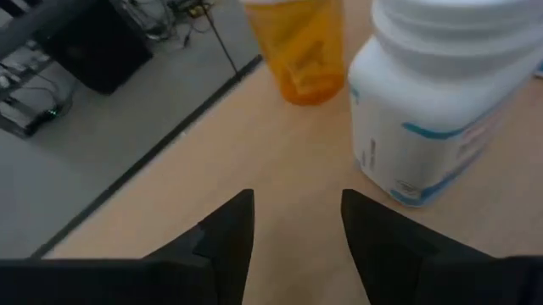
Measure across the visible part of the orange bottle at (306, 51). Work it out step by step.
Real size ≈ 4.0 cm
Endpoints: (262, 53), (343, 51)
Size in the image = √((343 - 262)² + (53 - 51)²) = 81 px
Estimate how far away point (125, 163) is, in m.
1.632
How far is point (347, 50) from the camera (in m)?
0.161
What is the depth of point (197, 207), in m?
0.137
